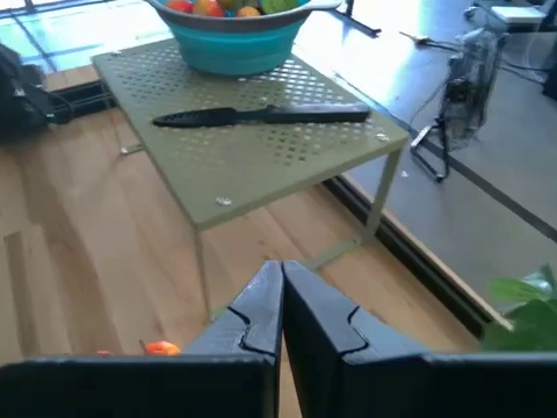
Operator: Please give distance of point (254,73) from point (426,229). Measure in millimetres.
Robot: 1413 mm
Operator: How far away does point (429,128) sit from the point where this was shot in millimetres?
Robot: 2063 mm
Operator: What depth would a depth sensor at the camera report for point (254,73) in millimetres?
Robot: 423 mm
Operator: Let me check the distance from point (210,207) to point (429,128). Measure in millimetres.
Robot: 2013 mm
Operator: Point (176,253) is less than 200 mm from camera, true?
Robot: no
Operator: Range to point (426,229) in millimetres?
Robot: 1652 mm
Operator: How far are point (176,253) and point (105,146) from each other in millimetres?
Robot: 250 mm
